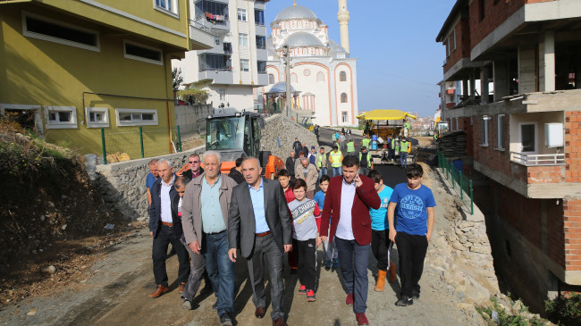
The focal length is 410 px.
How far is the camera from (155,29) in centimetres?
1435

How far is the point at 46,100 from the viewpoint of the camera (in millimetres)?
11328

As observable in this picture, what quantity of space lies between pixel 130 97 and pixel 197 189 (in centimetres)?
1102

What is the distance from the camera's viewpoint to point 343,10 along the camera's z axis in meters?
71.9

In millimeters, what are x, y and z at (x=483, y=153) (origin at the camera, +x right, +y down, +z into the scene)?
(7439, -380, 15680)

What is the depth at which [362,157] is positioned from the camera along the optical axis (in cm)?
1465

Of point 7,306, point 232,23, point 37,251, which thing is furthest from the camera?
point 232,23

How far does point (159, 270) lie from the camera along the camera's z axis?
229 inches

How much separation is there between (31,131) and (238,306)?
8.35 meters

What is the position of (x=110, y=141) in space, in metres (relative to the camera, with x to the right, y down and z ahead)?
(-5.89, -0.70, 13.27)

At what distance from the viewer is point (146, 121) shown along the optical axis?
15656mm

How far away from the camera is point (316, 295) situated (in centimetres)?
589

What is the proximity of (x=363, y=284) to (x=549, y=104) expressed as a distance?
7801mm

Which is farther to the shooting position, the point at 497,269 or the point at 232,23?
the point at 232,23

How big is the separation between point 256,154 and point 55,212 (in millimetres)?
6189

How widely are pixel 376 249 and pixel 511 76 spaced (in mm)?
15374

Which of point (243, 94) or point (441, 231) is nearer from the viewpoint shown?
point (441, 231)

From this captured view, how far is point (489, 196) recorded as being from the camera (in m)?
17.1

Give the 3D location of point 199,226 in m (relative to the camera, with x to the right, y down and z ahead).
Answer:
(-1.12, 0.79, 5.03)

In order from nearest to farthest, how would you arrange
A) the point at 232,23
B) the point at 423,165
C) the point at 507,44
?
the point at 507,44 < the point at 423,165 < the point at 232,23

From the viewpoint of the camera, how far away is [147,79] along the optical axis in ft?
51.3

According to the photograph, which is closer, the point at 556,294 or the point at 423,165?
the point at 556,294

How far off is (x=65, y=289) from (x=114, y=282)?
0.71 meters
